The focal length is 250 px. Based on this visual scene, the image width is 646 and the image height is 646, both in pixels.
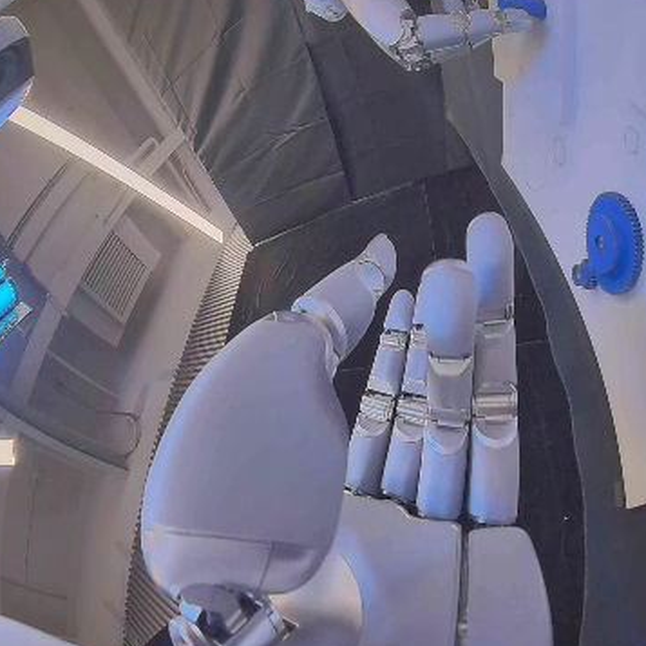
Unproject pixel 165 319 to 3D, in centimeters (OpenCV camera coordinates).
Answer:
(-112.7, -4.1, 156.4)

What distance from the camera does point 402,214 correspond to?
3.426ft

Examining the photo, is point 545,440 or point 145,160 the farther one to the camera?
point 145,160

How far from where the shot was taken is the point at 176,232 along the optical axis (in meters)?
1.897

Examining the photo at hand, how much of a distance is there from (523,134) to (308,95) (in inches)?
38.82

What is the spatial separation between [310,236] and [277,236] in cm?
26.5

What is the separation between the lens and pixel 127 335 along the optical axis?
137.4 centimetres

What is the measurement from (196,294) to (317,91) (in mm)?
1389

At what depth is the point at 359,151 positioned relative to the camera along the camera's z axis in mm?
1096

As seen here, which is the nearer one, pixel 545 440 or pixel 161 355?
pixel 545 440

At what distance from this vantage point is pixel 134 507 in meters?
1.012

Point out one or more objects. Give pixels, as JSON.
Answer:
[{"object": "blue gear", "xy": [614, 241]}]

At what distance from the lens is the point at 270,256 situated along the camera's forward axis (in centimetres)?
134.7

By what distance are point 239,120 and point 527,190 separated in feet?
3.864

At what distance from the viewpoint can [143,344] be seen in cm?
141.7

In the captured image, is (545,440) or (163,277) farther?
(163,277)

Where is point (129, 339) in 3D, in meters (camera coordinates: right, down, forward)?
(-1.312, 0.058, 1.375)

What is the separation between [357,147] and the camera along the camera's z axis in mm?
1085
